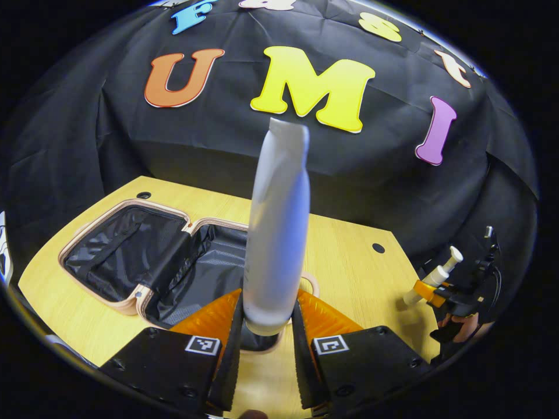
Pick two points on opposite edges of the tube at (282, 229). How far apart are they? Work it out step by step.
Actual size ≈ 2.9 cm
Endpoints: (248, 225), (307, 232)
Size in the image = sqrt((307 - 248)^2 + (232 - 225)^2) = 59 px
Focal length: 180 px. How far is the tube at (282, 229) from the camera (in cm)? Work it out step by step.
Depth = focal length * actual size / size in the image = 180 * 2.9 / 59 = 8.8 cm
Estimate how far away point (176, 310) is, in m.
0.24
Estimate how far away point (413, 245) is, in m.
0.66
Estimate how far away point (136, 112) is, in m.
0.47
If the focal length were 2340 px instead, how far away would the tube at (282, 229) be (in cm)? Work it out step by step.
Depth = focal length * actual size / size in the image = 2340 * 2.9 / 59 = 115.0 cm
